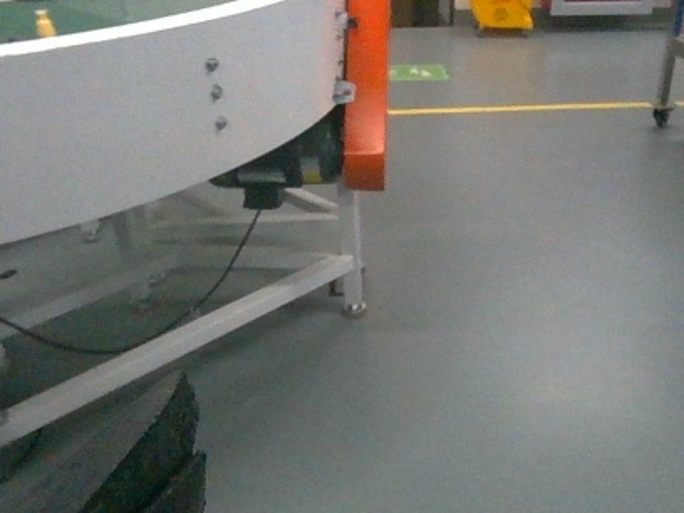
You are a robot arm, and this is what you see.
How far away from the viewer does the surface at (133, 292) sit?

Approx. 1.808m.

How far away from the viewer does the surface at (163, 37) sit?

Approx. 0.953m.

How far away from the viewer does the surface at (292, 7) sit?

Approx. 1.129m.

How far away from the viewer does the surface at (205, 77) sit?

Approx. 1.014m.

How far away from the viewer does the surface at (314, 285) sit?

Approx. 1.640m.

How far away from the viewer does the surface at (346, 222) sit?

Approx. 1.632m.

